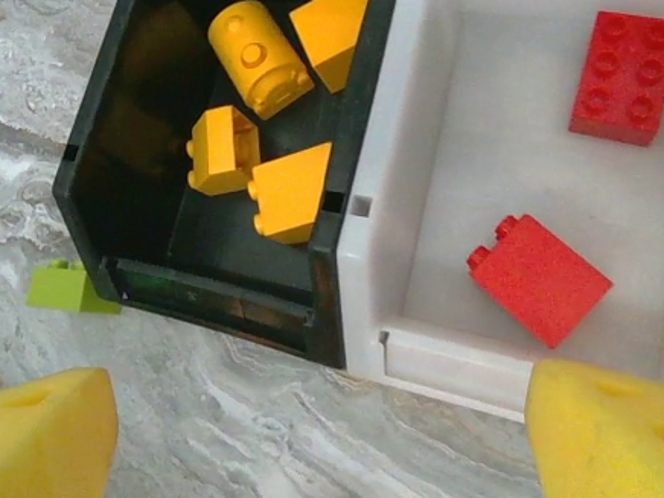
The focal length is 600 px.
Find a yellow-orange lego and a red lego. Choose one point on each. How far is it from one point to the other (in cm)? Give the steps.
Yellow-orange lego: pixel (267, 69), depth ≈ 27.4 cm
Red lego: pixel (625, 79), depth ≈ 23.3 cm
Difference across the image ≈ 14.5 cm
Depth difference = 27.4 - 23.3 = 4.1 cm
Total distance = √(difference across the image² + depth difference²) = √(14.5² + 4.1²) = 15.1 cm
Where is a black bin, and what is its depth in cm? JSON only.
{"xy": [168, 250], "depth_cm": 29.7}
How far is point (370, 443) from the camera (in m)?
0.246
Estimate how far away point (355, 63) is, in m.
0.209
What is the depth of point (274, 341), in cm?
23.7
